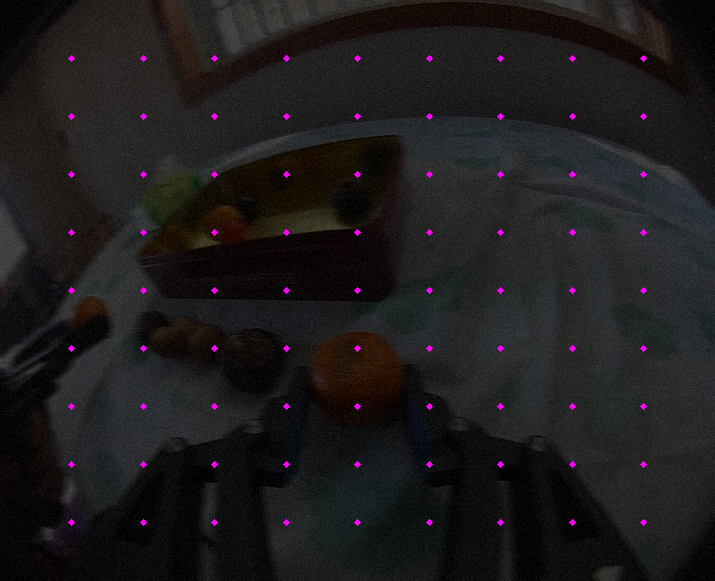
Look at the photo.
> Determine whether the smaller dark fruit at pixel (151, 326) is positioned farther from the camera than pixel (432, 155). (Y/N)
N
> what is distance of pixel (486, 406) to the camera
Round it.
Depth: 10 cm.
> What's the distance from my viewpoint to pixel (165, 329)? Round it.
The camera is 16 cm from pixel (165, 329).
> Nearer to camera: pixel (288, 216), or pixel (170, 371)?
That's pixel (170, 371).
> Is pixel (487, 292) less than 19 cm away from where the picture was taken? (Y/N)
Y
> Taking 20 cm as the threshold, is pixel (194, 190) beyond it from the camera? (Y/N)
Y
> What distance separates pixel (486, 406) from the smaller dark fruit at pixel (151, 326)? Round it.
Around 23 cm, point to point.
